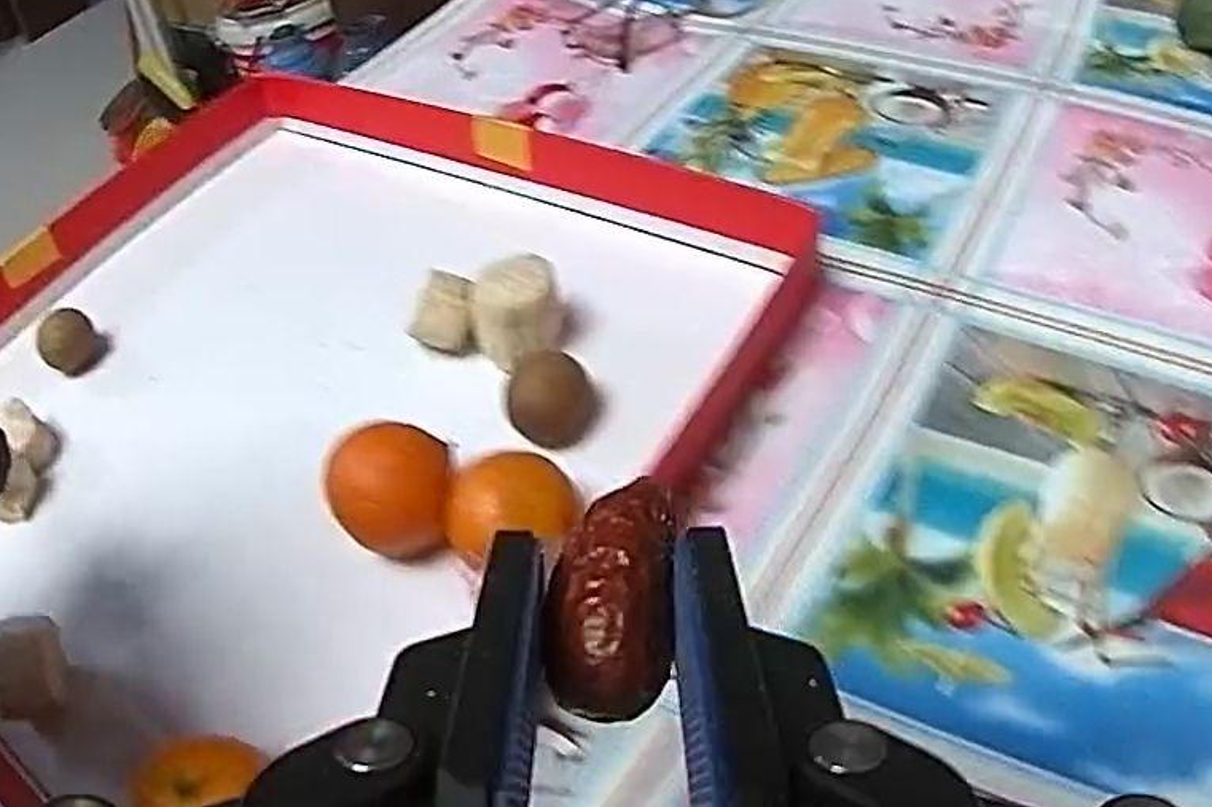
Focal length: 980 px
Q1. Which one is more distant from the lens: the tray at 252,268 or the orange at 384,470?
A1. the tray

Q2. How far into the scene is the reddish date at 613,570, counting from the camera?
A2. 11.0cm

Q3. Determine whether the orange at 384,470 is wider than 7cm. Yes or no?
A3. no

